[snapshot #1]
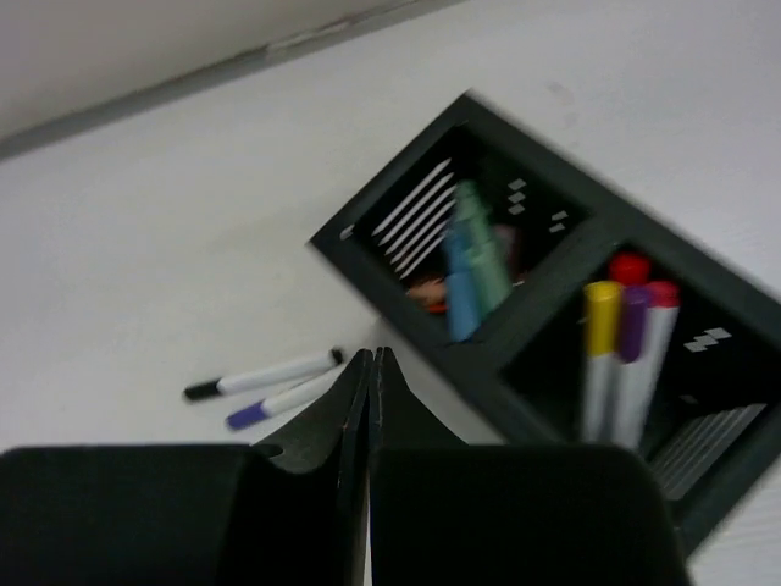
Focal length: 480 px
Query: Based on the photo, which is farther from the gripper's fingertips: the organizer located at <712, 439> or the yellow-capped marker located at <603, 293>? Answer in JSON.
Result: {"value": "organizer"}
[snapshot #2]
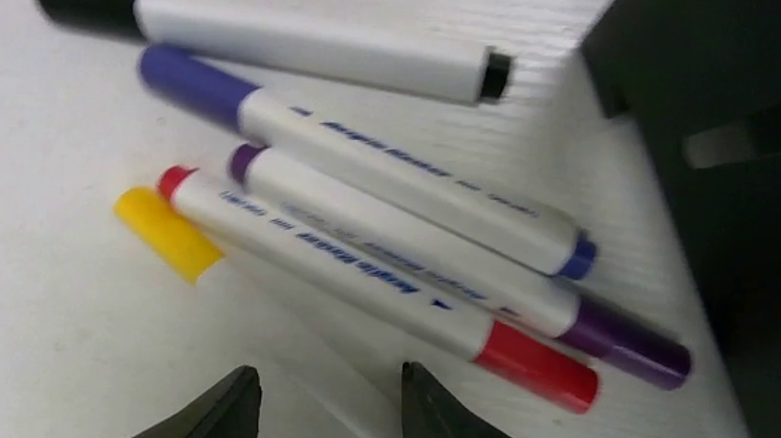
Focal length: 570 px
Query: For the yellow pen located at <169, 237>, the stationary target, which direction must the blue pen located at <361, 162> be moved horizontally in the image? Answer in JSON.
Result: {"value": "left"}
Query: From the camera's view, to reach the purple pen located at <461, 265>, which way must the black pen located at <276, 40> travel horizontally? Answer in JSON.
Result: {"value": "right"}
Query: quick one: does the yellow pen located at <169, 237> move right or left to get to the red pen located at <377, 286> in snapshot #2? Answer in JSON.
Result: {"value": "right"}
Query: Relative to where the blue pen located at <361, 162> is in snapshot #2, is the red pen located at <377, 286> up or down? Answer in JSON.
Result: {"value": "down"}
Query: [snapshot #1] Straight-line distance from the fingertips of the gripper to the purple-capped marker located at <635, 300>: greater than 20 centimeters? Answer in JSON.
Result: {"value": false}
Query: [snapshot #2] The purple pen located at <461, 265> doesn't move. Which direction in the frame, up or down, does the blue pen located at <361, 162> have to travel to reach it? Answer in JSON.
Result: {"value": "down"}
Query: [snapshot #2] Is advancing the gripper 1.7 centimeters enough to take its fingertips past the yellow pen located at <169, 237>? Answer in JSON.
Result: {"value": false}
